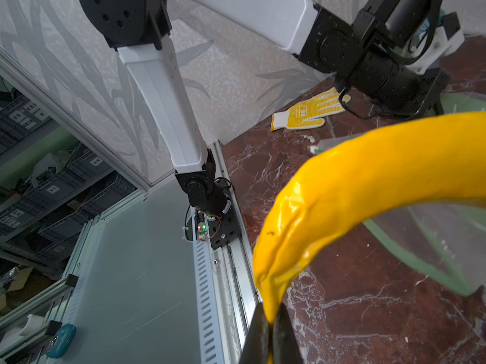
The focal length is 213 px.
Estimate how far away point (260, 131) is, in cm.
67.5
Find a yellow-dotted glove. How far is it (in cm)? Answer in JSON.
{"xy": [307, 113], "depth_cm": 61.2}
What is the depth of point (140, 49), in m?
0.251
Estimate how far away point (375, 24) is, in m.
0.269
